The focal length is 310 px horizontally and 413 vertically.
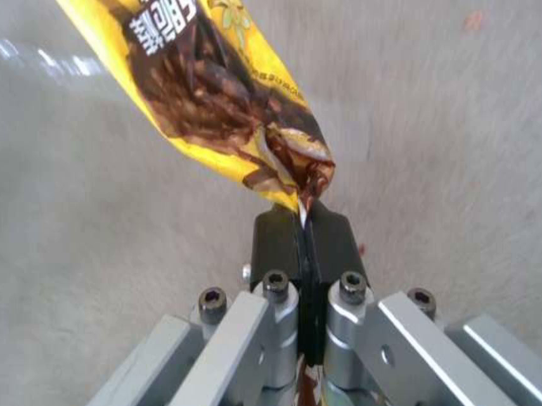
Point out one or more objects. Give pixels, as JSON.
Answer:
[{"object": "yellow wrapper", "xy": [217, 99]}]

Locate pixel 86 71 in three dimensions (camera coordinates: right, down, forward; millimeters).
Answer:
(-250, -133, 417)

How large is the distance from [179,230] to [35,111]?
0.259m

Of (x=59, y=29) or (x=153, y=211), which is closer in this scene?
(x=153, y=211)

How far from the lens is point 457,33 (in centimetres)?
34.4

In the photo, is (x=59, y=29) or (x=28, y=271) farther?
(x=59, y=29)

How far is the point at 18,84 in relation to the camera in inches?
16.93

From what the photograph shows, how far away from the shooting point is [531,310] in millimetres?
266

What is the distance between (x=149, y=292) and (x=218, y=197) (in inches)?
4.11

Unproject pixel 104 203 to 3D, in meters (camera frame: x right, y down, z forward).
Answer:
(-0.195, 0.001, 0.360)

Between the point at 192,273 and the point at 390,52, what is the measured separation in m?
0.284

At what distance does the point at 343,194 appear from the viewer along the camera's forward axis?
0.318m

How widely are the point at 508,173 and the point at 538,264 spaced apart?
2.64 inches

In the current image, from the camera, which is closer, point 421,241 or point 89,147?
point 421,241

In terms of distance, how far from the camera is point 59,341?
326 mm

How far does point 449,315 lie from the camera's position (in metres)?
0.274

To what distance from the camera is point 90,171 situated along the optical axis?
37.4 cm

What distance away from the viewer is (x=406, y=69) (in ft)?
1.123
